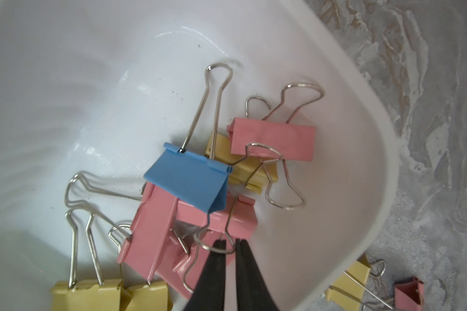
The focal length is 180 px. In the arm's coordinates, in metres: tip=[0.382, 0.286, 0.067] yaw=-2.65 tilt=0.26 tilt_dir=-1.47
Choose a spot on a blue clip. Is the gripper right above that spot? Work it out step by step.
Blue clip: pixel (192, 176)
Where the gripper would land: (230, 223)
Gap right in the image: about -0.022 m
Gap up in the image: about 0.030 m
Image right, in the arm's axes = (cos(yaw), sin(yaw)) = (cos(-2.65), sin(-2.65)) = (-0.882, -0.472)
Image up, in the arm's axes = (-sin(yaw), cos(yaw)) = (0.472, -0.882)
Move = gap right * image right + gap up * image up = -0.022 * (-0.882, -0.472) + 0.030 * (0.472, -0.882) = (0.034, -0.016) m
Target = tip + move = (0.382, 0.286) + (0.034, -0.016) = (0.416, 0.270) m
Distance to move = sqrt(0.034^2 + (-0.016)^2) = 0.038 m
Lined up (within 0.02 m)? 0.038 >= 0.02, so no
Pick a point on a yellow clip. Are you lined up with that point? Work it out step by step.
Yellow clip: pixel (243, 169)
Where the gripper would land: (230, 223)
Gap right in the image: about 0.009 m
Gap up in the image: about 0.030 m
Image right, in the arm's axes = (cos(yaw), sin(yaw)) = (cos(-2.65), sin(-2.65)) = (-0.882, -0.472)
Image up, in the arm's axes = (-sin(yaw), cos(yaw)) = (0.472, -0.882)
Move = gap right * image right + gap up * image up = 0.009 * (-0.882, -0.472) + 0.030 * (0.472, -0.882) = (0.006, -0.031) m
Target = tip + move = (0.382, 0.286) + (0.006, -0.031) = (0.388, 0.255) m
Distance to move = sqrt(0.006^2 + (-0.031)^2) = 0.032 m
Lined up (within 0.02 m)? 0.032 >= 0.02, so no
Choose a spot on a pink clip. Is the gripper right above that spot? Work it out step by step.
Pink clip: pixel (410, 291)
Where the gripper would land: (230, 223)
Gap right in the image: about 0.188 m
Gap up in the image: about -0.106 m
Image right, in the arm's axes = (cos(yaw), sin(yaw)) = (cos(-2.65), sin(-2.65)) = (-0.882, -0.472)
Image up, in the arm's axes = (-sin(yaw), cos(yaw)) = (0.472, -0.882)
Move = gap right * image right + gap up * image up = 0.188 * (-0.882, -0.472) + (-0.106) * (0.472, -0.882) = (-0.216, 0.005) m
Target = tip + move = (0.382, 0.286) + (-0.216, 0.005) = (0.166, 0.291) m
Distance to move = sqrt((-0.216)^2 + 0.005^2) = 0.216 m
Lined up (within 0.02 m)? 0.216 >= 0.02, so no
